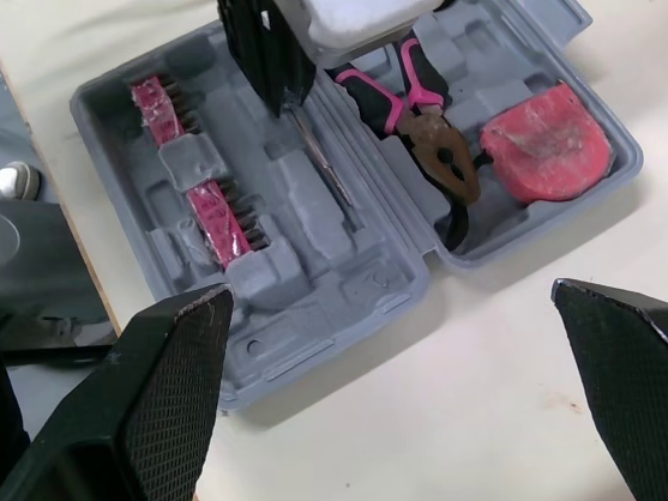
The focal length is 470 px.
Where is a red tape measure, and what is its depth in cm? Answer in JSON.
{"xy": [546, 139], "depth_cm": 23.7}
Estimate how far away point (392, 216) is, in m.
0.232
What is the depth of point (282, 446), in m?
0.217
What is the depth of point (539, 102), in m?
0.244
